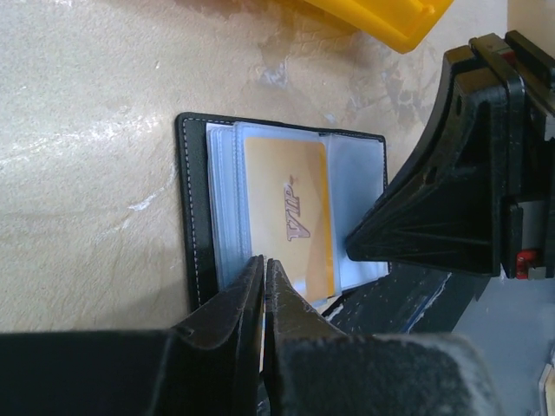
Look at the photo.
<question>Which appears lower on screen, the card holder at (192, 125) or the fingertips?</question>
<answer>The fingertips are lower in the picture.</answer>
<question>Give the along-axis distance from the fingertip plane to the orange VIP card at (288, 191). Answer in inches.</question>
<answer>That'd be 1.6 in.</answer>
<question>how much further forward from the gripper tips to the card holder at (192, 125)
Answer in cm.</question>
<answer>About 4.6 cm, forward only.</answer>
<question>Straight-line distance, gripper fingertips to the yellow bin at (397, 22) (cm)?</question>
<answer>Estimated at 16.4 cm.</answer>
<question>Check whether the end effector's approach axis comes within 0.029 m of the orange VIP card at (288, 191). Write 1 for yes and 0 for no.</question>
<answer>1</answer>
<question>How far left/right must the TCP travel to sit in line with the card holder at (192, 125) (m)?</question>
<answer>0.031 m left.</answer>
